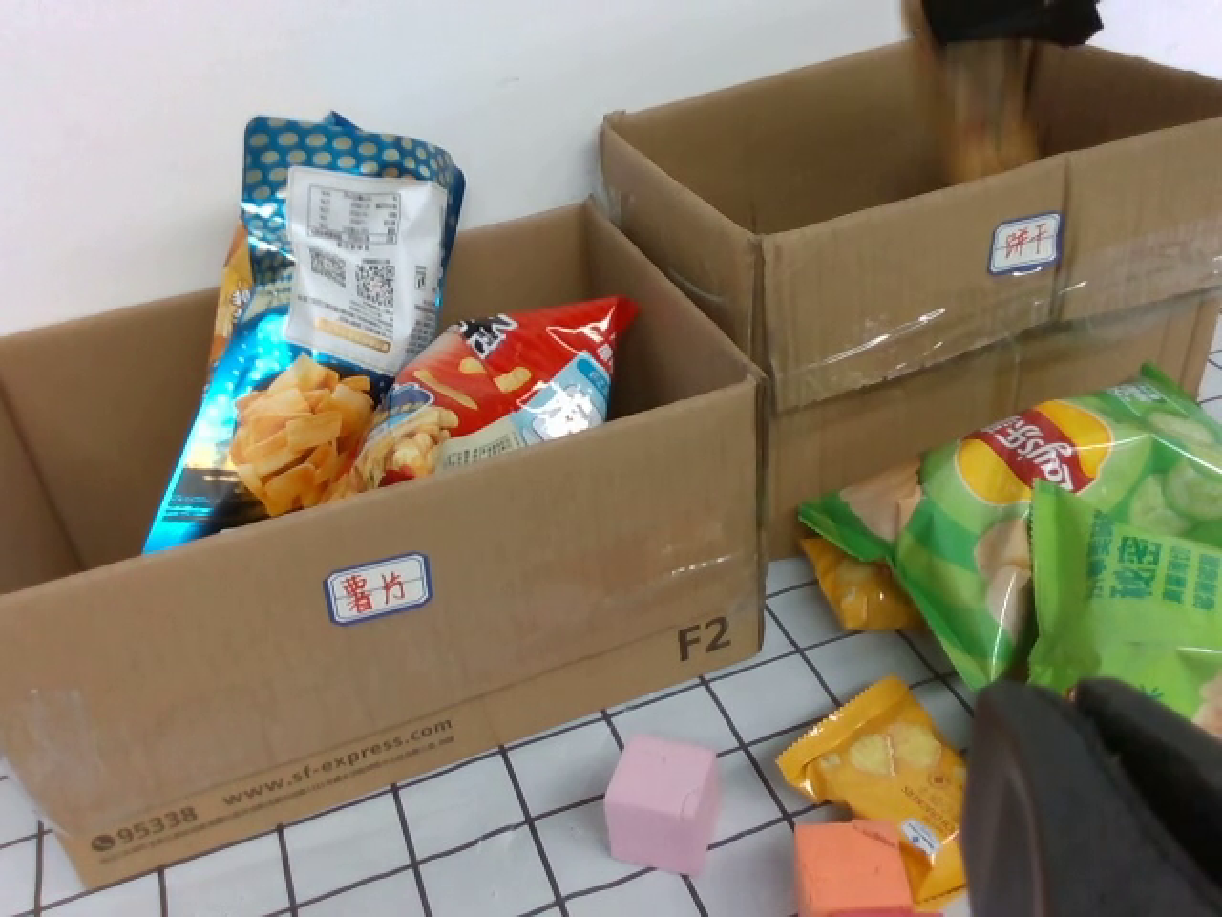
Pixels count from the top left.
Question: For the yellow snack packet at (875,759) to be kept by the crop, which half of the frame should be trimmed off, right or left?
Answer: left

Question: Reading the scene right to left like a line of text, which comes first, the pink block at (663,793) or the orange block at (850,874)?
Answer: the orange block

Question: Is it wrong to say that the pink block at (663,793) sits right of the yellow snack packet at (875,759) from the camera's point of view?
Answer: yes

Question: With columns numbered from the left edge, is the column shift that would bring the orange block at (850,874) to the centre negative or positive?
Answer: negative

